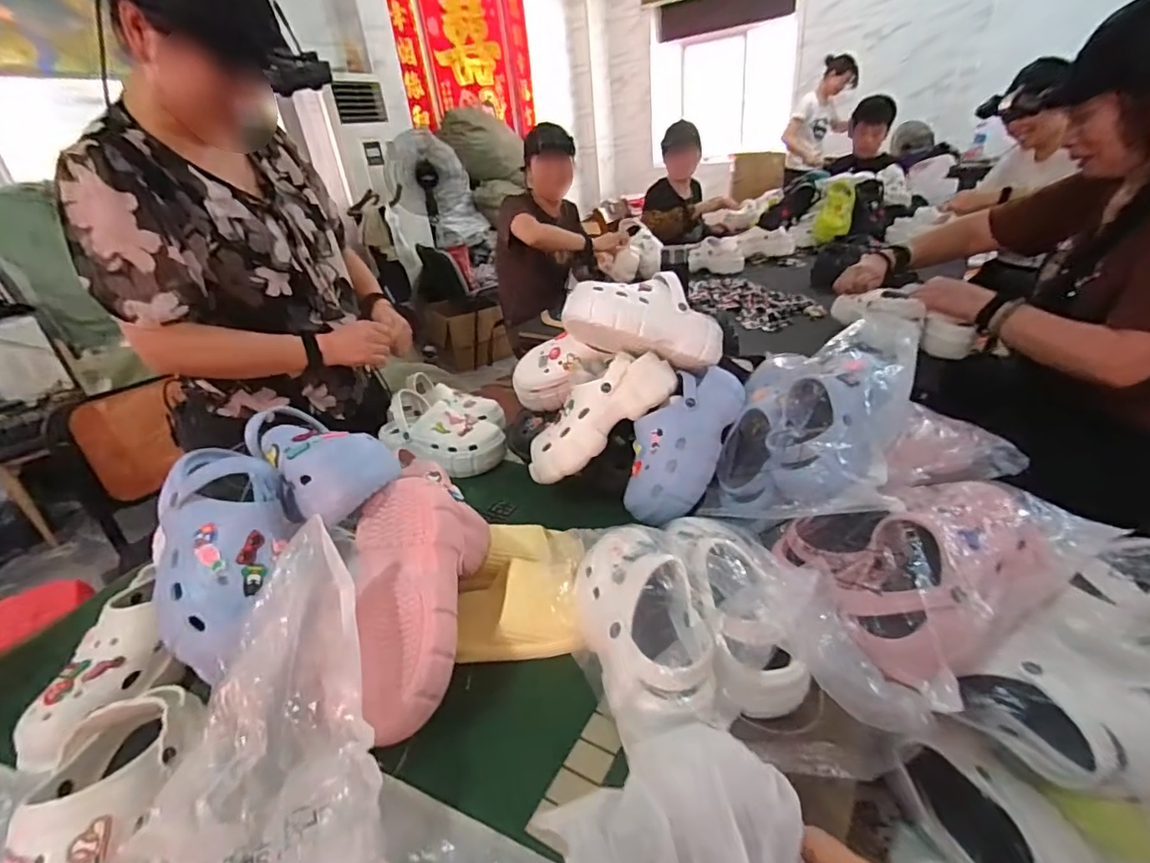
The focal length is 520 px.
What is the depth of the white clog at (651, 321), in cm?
81.8
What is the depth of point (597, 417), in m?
0.778
